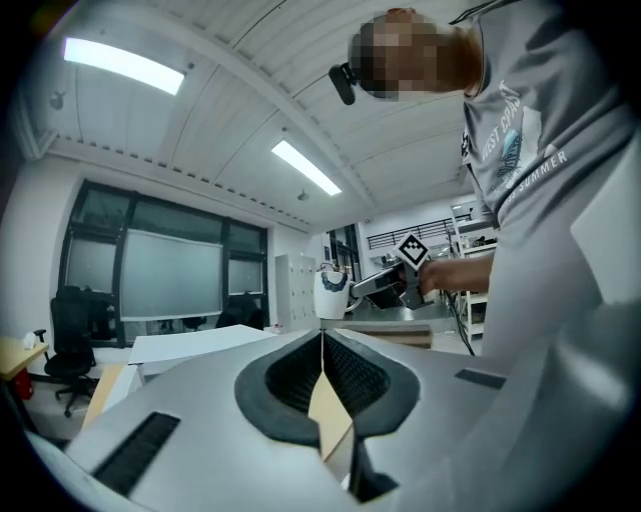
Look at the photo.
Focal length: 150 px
1. distance the spot at pixel <221, 156> and the point at <333, 293>
Use meters.
2.40
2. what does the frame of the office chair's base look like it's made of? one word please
plastic
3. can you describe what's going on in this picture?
a fisheye view from a gripper shows its dark jaws around a thin tan piece, with a person in a grey t-shirt holding another device in a bright workspace.
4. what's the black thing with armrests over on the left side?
an office chair
5. What's the distance to the point at <333, 293> from the camera position (meters)?
0.29
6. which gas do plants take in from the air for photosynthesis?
carbon dioxide
